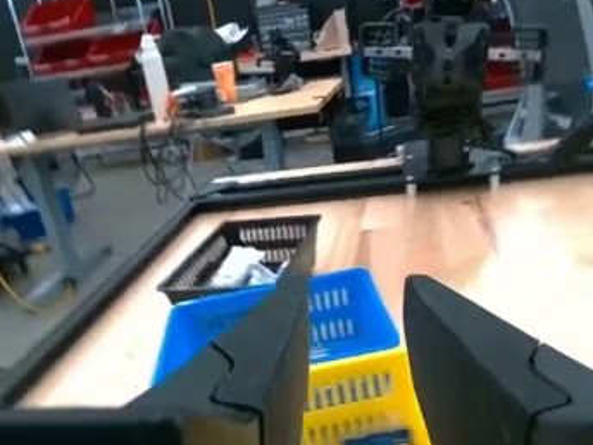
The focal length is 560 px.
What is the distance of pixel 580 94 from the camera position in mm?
1744

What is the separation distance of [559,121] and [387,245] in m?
1.49

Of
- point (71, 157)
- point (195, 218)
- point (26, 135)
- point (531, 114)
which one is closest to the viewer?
point (195, 218)

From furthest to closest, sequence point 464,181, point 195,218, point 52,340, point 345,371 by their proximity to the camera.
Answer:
1. point 195,218
2. point 464,181
3. point 52,340
4. point 345,371

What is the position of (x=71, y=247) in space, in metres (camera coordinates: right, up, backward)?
(-1.147, -0.126, -2.869)

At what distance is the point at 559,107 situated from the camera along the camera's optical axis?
1.82 metres

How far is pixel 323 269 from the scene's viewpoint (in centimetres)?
57.3

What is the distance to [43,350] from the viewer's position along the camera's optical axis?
487 millimetres

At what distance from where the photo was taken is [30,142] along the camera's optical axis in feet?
7.58

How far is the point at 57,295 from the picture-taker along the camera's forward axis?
2721mm

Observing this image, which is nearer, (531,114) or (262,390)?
(262,390)

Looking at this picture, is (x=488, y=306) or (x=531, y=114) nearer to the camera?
(x=488, y=306)

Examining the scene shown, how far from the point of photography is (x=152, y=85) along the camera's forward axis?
244.5cm

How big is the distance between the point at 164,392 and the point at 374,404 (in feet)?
0.95

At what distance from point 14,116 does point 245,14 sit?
2.24 metres

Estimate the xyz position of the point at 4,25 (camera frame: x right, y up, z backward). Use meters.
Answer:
(-2.318, 1.567, -4.403)

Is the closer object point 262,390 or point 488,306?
point 262,390

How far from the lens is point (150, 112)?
2348mm

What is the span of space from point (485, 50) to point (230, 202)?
413mm

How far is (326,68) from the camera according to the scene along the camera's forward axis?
392.9cm

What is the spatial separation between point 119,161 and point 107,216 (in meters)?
1.13

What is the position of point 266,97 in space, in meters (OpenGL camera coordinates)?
(-0.128, 0.535, -2.379)

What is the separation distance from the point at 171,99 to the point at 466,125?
1.84 metres
